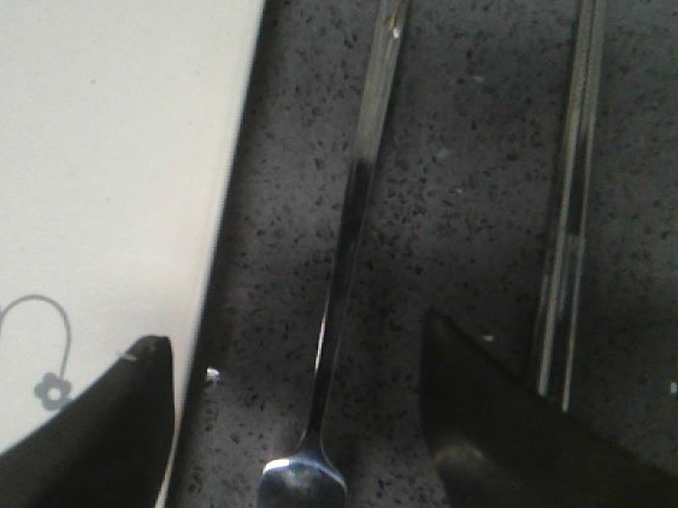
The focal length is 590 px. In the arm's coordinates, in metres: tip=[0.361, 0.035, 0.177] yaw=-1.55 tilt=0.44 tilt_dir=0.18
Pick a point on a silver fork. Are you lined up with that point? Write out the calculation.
Silver fork: at (301, 485)
Where the gripper would land: (317, 335)
Error right in the picture ≈ -0.006 m
Error up in the picture ≈ -0.043 m
Picture right, in the arm's axes = (cos(yaw), sin(yaw)) = (cos(-1.55), sin(-1.55)) = (0.021, -1.000)
Picture up, in the arm's axes = (-sin(yaw), cos(yaw)) = (1.000, 0.021)
Move = error right × picture right + error up × picture up = -0.006 × (0.021, -1.000) + (-0.043) × (1.000, 0.021) = (-0.043, 0.005) m
New position = tip + move = (0.361, 0.035) + (-0.043, 0.005) = (0.318, 0.040) m
Distance to move = √((-0.043)² + 0.005²) = 0.043 m
Lined up (within 0.02 m)? 0.043 ≥ 0.02, so no
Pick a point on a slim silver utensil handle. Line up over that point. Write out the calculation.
Slim silver utensil handle: at (393, 7)
Where the gripper would land: (317, 335)
Error right in the picture ≈ 0.025 m
Error up in the picture ≈ 0.097 m
Picture right, in the arm's axes = (cos(yaw), sin(yaw)) = (cos(-1.55), sin(-1.55)) = (0.021, -1.000)
Picture up, in the arm's axes = (-sin(yaw), cos(yaw)) = (1.000, 0.021)
Move = error right × picture right + error up × picture up = 0.025 × (0.021, -1.000) + 0.097 × (1.000, 0.021) = (0.098, -0.023) m
New position = tip + move = (0.361, 0.035) + (0.098, -0.023) = (0.459, 0.012) m
Distance to move = √(0.098² + (-0.023)²) = 0.101 m
Lined up already (within 0.02 m)? 0.101 ≥ 0.02, so no
